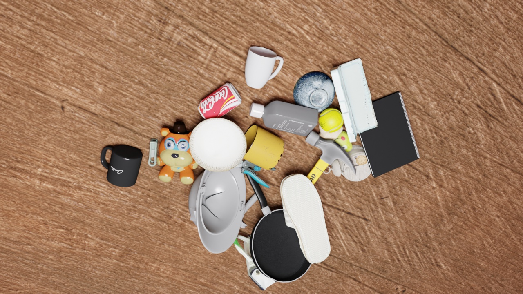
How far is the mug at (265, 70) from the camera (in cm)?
95.4
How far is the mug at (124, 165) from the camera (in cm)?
101.1
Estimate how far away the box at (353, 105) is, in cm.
99.0
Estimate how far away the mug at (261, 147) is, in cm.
103.2
